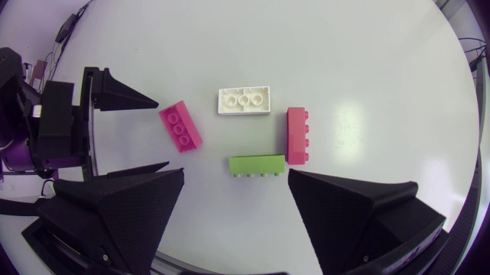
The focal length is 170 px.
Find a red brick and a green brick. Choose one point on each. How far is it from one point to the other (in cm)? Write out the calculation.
Red brick: pixel (297, 135), depth ≈ 18.1 cm
Green brick: pixel (256, 163), depth ≈ 18.8 cm
Offset across the image ≈ 5.3 cm
Depth offset = 18.8 − 18.1 = 0.7 cm
Total distance = √(offset across the image² + depth offset²) = √(5.3² + 0.7²) = 5.3 cm
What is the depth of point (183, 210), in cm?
23.9
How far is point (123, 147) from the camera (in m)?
0.279
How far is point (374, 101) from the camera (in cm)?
18.7
